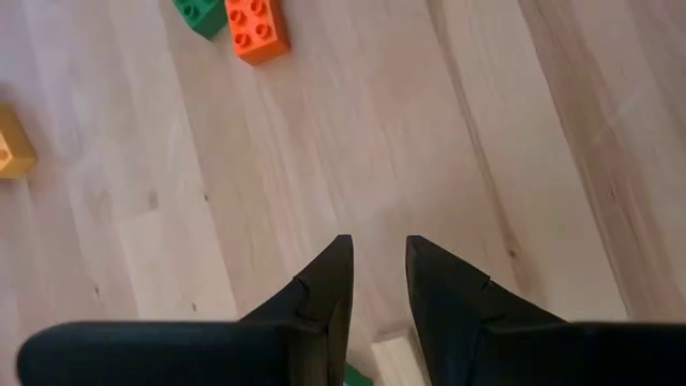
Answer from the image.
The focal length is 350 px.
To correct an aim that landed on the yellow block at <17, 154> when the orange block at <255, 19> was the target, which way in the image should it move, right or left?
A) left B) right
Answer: B)
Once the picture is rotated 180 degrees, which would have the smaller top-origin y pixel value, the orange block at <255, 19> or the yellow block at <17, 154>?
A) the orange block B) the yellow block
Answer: B)
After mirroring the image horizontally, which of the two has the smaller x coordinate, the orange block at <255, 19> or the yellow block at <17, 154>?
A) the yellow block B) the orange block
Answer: B)
